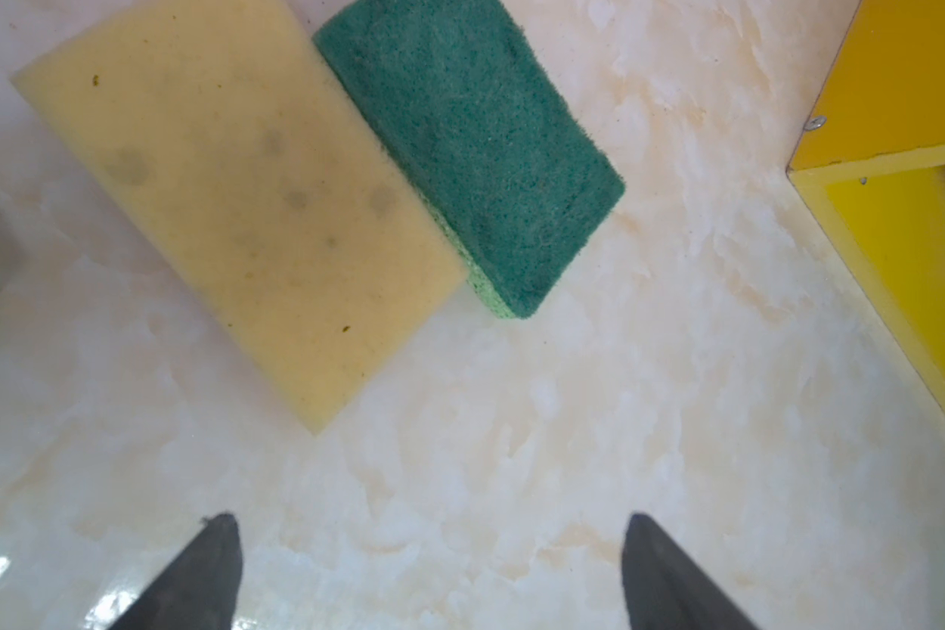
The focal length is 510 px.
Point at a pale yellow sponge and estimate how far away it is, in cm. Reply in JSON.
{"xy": [196, 100], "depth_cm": 13.7}
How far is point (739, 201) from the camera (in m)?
0.271
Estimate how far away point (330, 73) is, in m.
0.154
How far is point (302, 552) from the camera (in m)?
0.164
